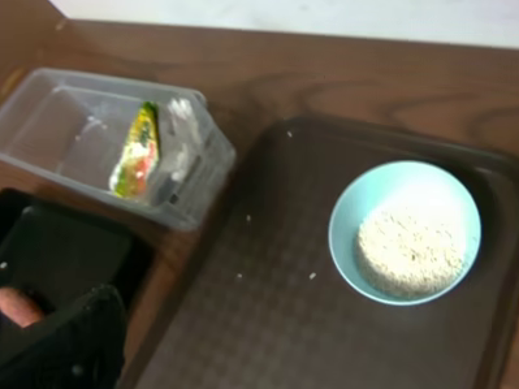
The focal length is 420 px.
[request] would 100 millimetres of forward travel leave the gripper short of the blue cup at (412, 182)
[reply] yes
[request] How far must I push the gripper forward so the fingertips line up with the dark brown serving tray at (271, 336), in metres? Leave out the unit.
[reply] 0.208
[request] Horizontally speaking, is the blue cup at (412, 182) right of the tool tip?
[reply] yes
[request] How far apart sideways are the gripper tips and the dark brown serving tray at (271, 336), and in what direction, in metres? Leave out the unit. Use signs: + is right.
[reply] -0.046
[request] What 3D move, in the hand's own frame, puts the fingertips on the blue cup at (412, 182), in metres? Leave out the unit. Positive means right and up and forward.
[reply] 0.078, -0.093, 0.257
